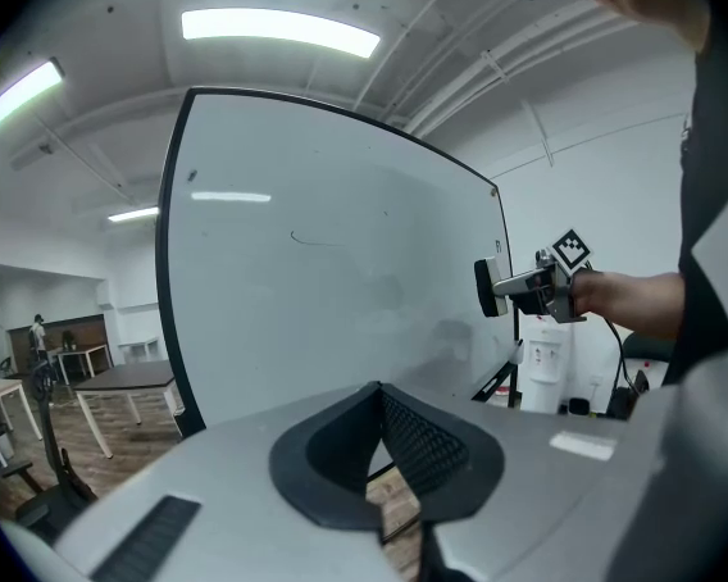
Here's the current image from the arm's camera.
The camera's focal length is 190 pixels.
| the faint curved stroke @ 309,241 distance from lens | 332 mm |
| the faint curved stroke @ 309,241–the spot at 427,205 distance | 355 mm |
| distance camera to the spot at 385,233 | 417 mm |
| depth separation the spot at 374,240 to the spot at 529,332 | 735 mm |
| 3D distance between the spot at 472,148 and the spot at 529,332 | 1881 mm |
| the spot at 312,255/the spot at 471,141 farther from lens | the spot at 471,141 |
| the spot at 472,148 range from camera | 1584 mm |
